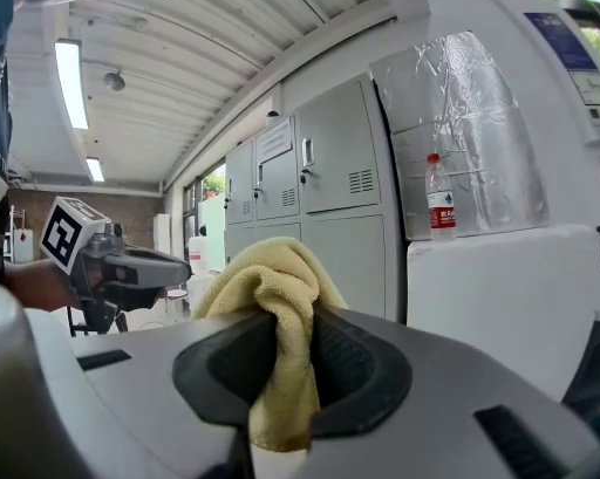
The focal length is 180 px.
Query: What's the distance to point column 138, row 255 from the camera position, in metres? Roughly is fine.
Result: 0.20 m
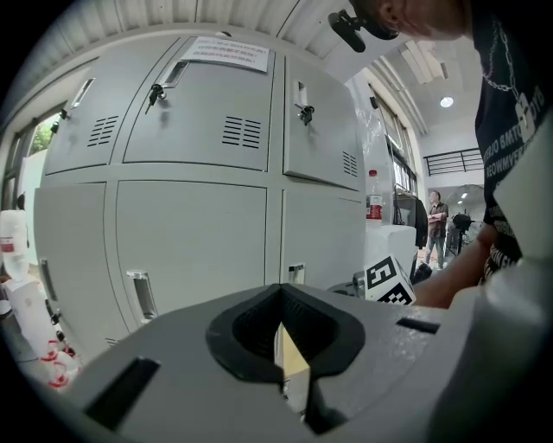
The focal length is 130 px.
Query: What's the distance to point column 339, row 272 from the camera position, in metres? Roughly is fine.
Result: 0.32 m
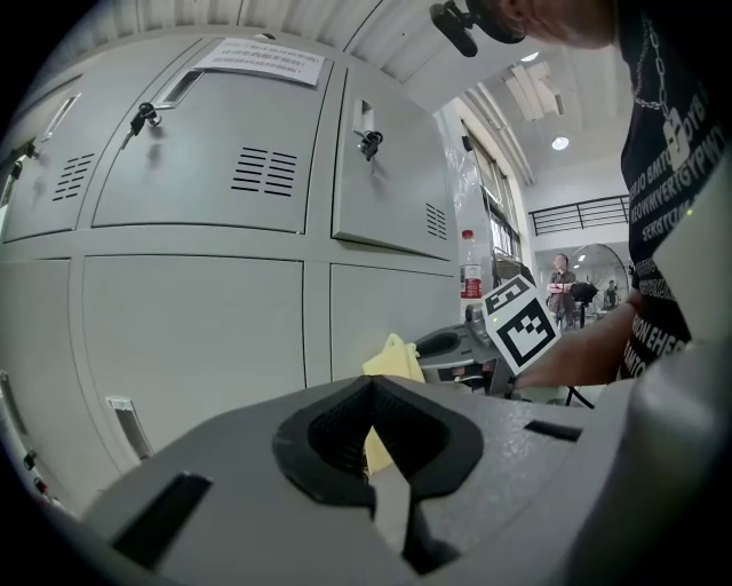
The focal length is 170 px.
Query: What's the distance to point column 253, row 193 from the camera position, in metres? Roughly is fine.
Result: 0.15 m
